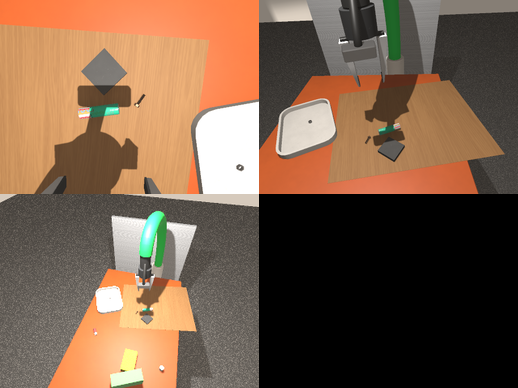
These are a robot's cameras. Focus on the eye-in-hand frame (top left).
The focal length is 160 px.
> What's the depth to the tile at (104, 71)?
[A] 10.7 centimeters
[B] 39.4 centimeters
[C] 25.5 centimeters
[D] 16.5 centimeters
[C]
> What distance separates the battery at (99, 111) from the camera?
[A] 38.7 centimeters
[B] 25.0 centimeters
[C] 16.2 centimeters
[B]
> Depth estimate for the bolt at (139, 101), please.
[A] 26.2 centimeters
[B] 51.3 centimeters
[A]
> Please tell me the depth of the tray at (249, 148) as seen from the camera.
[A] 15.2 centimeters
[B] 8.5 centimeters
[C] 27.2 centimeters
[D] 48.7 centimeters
[C]
